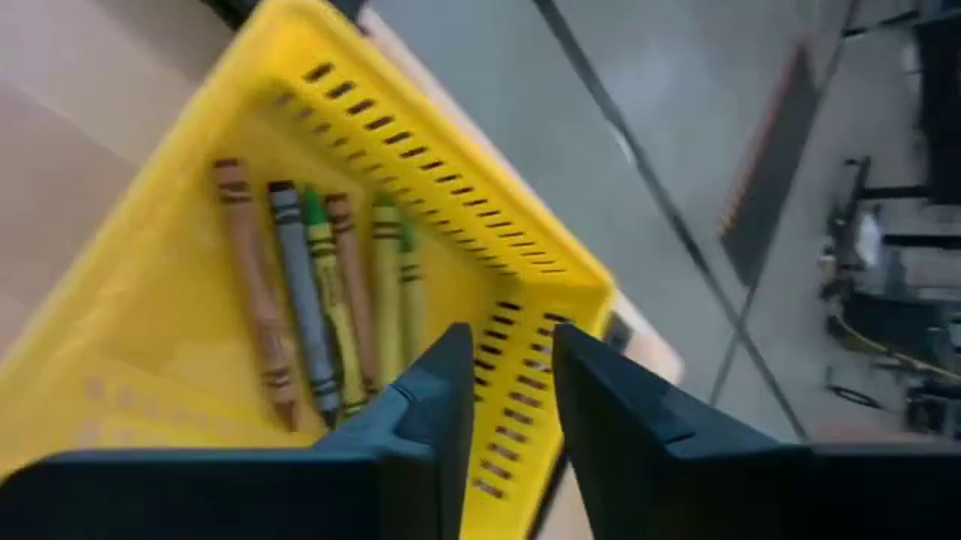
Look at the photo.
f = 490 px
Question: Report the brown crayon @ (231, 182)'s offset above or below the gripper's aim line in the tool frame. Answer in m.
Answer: 0.028 meters up

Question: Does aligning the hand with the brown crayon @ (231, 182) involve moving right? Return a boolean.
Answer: false

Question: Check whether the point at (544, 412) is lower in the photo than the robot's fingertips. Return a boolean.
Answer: true

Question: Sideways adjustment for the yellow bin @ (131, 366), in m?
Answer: 0.110 meters left

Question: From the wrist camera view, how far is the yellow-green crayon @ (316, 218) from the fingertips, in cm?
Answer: around 9.3 centimeters

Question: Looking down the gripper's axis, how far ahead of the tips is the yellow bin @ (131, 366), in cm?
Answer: around 2.5 centimeters

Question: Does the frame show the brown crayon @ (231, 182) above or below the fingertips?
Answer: above

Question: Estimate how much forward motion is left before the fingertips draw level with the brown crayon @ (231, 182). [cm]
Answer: around 5.3 centimeters

